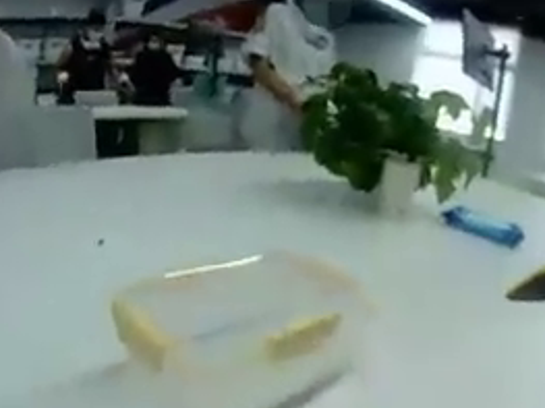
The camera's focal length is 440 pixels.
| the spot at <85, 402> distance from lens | 0.262 metres |
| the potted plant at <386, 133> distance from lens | 0.800 metres |
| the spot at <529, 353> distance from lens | 0.401 metres |
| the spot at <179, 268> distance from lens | 0.503 metres |
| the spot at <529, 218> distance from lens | 1.183 metres |
